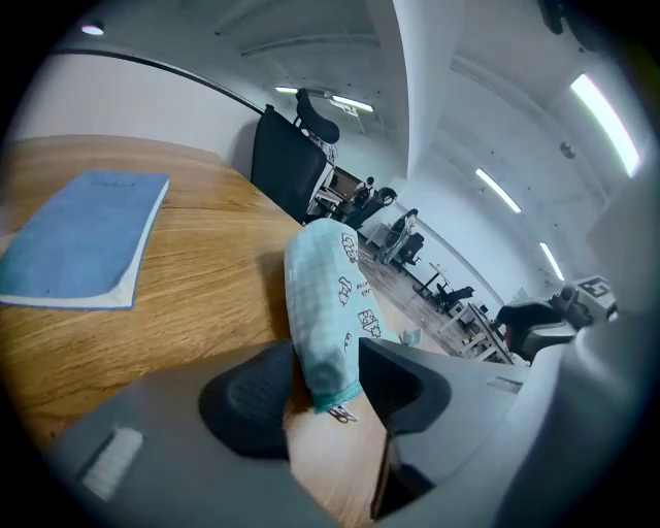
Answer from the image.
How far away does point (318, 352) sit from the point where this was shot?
I'd estimate 9.9 cm.
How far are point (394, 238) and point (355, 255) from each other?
The distance is about 376.9 cm.
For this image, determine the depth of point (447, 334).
It's 245.1 cm away.
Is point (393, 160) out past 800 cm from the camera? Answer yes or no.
No.
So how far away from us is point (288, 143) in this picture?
Point (288, 143) sits about 56.6 cm away.
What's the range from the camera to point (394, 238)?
355.9 cm from the camera.
